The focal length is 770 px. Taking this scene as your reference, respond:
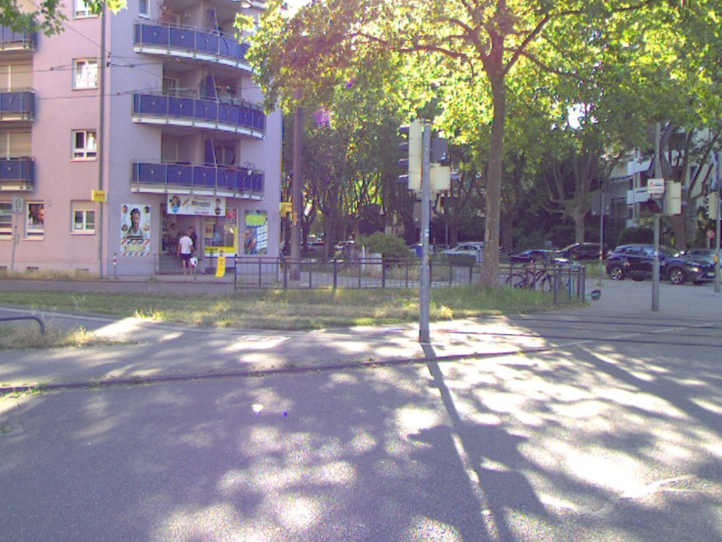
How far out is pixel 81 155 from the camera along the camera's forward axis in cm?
2998

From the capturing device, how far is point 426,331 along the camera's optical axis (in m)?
13.4

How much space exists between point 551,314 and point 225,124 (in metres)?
20.2

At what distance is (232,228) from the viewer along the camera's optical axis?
34.8 m

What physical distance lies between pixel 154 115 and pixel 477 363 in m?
24.1

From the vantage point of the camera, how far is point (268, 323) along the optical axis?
14.1 metres

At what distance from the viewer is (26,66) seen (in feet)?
102

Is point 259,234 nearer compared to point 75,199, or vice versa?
point 75,199

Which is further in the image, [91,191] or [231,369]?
[91,191]

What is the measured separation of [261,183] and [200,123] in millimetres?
4406

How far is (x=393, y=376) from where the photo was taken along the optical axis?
362 inches

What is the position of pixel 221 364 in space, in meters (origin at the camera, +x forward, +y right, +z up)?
(9.34, -1.72, -1.09)

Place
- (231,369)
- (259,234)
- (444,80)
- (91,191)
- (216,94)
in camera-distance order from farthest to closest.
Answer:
(259,234) > (216,94) > (91,191) > (444,80) > (231,369)

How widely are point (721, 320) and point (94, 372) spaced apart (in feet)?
41.9

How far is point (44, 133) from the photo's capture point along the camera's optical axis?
3028cm

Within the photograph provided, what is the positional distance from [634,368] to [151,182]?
24.6m

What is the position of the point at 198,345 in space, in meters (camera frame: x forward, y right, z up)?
(11.11, -2.38, -1.05)

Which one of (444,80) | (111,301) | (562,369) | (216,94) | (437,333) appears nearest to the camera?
(562,369)

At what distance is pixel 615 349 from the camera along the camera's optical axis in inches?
461

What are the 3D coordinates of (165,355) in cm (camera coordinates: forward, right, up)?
(996, -257, -107)

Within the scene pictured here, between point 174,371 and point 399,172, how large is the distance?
549cm

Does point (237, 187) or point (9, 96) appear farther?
point (237, 187)

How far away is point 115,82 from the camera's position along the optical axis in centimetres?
2996
